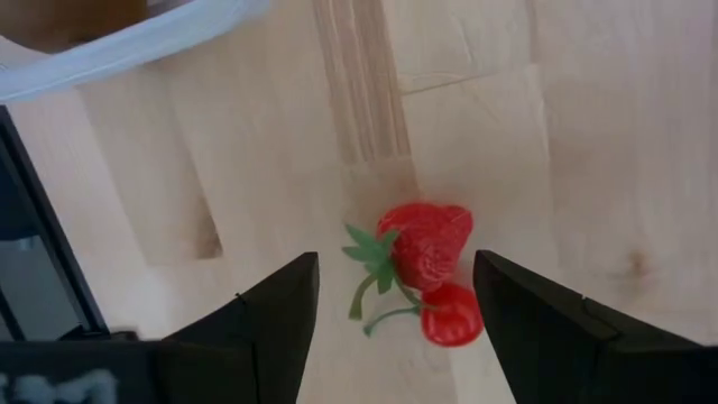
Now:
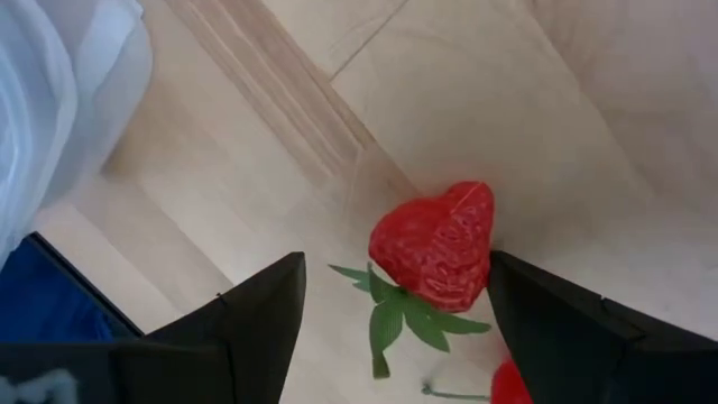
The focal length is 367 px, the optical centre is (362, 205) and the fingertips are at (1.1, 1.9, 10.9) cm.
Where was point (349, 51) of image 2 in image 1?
[426, 84]
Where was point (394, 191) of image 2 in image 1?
[403, 192]
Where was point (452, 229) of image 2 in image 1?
[449, 233]
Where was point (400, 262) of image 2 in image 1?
[409, 240]
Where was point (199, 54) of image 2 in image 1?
[308, 22]
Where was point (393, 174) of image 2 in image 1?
[409, 180]
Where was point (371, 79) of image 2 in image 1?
[431, 110]
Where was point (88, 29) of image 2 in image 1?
out of view
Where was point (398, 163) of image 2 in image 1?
[418, 174]
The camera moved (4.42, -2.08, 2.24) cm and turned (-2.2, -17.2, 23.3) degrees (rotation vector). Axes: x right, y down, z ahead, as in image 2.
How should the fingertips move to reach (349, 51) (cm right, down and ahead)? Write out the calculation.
In image 1: (426, 84)
Lens distortion: small
Corrected for the turn = (426, 84) rotated by (2.2, 17.2, -23.3) degrees = (484, 17)
Parallax in x = 484 − 349 = 135 px
Pixels from centre = 484 − 362 = 122 px
Depth = (focal length × move right − pixels from centre × move ahead) ÷ parallax = (367 × 4.42 − 122 × 2.24) ÷ 135 = (1622.14 − 273.28) ÷ 135 = 1348.86 ÷ 135 = 10.0 cm
Right of the camera = (x − centre x) × depth ÷ focal length = (349 − 362) × 10.0 ÷ 367 = -0.4 cm
Down from the camera = (y − centre y) × depth ÷ focal length = (51 − 205) × 10.0 ÷ 367 = -4.2 cm
Offset = (right, down, depth) − fingertips = (-0.4, -4.2, 10.0) − (1.1, 1.9, 10.9) = (-1.5, -6.1, -0.9) cm
Between the fingers? no
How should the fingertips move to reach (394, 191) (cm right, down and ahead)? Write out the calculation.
In image 1: (403, 192)
Lens distortion: small
Corrected for the turn = (403, 192) rotated by (2.2, 17.2, -23.3) degrees = (507, 137)
Parallax in x = 507 − 394 = 113 px
Pixels from centre = 507 − 362 = 145 px
Depth = (focal length × move right − pixels from centre × move ahead) ÷ parallax = (367 × 4.42 − 145 × 2.24) ÷ 113 = (1622.14 − 324.8) ÷ 113 = 1297.34 ÷ 113 = 11.5 cm
Right of the camera = (x − centre x) × depth ÷ focal length = (394 − 362) × 11.5 ÷ 367 = 1.0 cm
Down from the camera = (y − centre y) × depth ÷ focal length = (191 − 205) × 11.5 ÷ 367 = -0.4 cm
Offset = (right, down, depth) − fingertips = (1.0, -0.4, 11.5) − (1.1, 1.9, 10.9) = (-0.1, -2.3, 0.6) cm
Between the fingers? no
